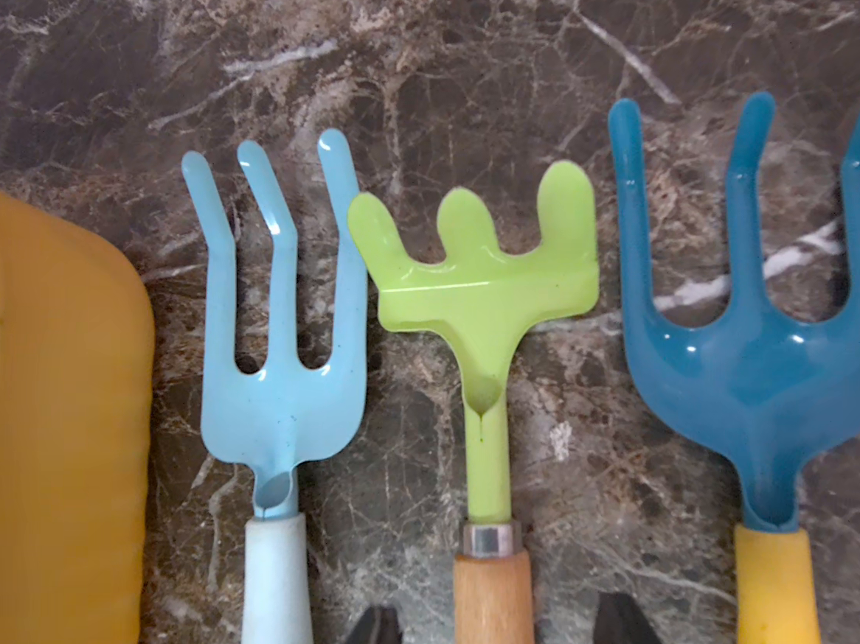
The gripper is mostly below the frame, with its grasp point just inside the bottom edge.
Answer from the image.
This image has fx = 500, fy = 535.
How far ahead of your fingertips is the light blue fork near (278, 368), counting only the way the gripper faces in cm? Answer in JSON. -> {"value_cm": 9}
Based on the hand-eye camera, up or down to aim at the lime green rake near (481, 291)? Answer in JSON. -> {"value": "up"}
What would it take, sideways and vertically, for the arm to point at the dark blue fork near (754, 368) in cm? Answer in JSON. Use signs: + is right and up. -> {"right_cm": 8, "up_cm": 2}
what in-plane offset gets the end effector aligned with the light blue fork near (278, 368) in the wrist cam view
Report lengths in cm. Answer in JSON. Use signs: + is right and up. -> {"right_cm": -7, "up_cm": 1}
